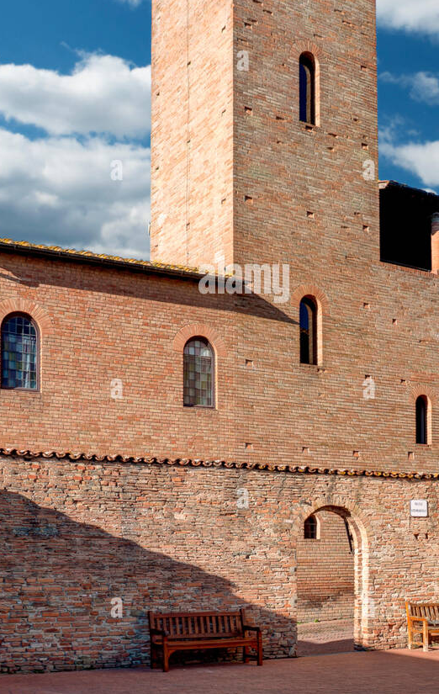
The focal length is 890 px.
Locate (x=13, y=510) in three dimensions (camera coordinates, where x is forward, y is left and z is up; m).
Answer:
(11.61, 2.65, -2.10)

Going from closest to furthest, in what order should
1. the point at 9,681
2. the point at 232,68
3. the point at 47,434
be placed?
the point at 9,681 → the point at 47,434 → the point at 232,68

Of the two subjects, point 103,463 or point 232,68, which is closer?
point 103,463

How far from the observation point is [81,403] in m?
15.8

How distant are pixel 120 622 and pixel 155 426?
4815mm

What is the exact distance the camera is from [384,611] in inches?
579

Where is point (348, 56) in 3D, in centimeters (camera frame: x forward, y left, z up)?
(1995, -293, 660)

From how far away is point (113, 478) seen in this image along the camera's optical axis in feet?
40.8

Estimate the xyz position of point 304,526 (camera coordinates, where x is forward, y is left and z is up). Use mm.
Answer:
(18770, -1797, -3760)

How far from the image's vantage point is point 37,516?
1177 centimetres

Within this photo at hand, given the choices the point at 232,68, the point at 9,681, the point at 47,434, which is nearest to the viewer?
the point at 9,681

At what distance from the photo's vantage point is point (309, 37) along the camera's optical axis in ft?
63.6

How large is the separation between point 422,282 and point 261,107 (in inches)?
222

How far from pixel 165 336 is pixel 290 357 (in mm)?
2884

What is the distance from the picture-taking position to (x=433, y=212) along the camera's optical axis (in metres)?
22.3

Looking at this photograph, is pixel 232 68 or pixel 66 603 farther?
pixel 232 68

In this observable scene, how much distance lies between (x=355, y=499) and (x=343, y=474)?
0.47 m

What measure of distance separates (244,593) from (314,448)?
17.7ft

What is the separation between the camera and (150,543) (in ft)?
41.4

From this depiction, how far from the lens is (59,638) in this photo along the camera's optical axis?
11747mm

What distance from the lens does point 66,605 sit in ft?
38.8

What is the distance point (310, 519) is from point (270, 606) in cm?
546
